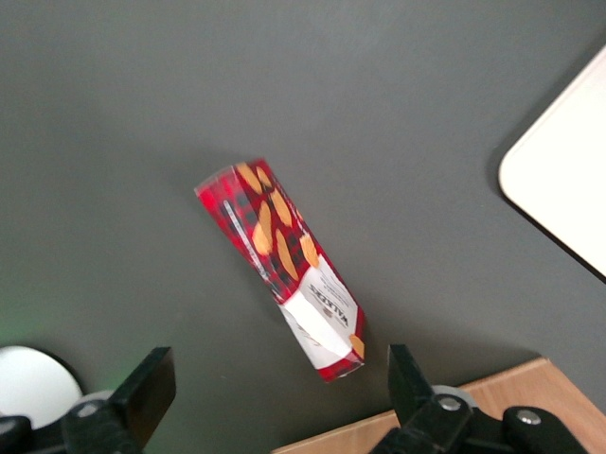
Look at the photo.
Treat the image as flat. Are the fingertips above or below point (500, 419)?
above
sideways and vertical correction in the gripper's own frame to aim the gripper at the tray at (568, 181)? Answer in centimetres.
right 27.3, then up 6.9
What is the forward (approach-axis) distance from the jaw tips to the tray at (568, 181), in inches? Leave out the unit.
8.3
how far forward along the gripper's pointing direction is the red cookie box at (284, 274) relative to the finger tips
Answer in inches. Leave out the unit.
6.0
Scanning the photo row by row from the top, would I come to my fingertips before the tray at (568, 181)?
no
